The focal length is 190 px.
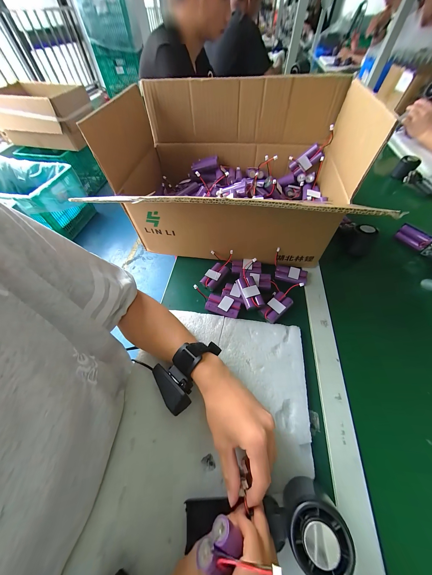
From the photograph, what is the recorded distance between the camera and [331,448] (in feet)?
0.853

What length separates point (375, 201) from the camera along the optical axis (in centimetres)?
68.6

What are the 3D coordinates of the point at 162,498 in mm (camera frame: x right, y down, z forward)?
(-65, 257, 228)

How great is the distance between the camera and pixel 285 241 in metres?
0.374

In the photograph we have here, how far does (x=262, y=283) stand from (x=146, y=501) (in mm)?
366

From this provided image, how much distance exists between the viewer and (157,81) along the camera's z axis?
1.215ft

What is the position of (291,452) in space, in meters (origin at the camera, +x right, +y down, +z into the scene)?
(0.100, 0.219, 0.249)

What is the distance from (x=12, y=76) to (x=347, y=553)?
117.48 inches

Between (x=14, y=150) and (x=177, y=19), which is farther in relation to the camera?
(x=14, y=150)

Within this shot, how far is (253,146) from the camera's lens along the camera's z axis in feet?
1.457

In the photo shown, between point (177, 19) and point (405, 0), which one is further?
point (405, 0)

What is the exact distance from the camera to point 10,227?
0.161 meters

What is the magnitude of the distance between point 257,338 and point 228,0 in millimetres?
1080

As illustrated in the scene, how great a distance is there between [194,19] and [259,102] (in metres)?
0.576

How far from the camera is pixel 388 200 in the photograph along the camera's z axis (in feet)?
2.175

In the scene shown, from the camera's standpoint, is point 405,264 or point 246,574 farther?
point 405,264

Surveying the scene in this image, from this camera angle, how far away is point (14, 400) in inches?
5.66

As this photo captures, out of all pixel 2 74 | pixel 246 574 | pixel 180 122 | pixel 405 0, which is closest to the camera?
pixel 246 574

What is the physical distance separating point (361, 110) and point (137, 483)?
693 millimetres

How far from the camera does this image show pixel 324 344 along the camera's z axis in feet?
1.107

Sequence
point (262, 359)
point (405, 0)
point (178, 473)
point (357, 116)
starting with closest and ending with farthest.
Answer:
point (178, 473), point (262, 359), point (357, 116), point (405, 0)

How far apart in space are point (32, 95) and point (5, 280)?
84.35 inches

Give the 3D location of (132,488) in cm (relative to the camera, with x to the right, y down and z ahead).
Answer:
(-10.0, 24.4, 22.7)
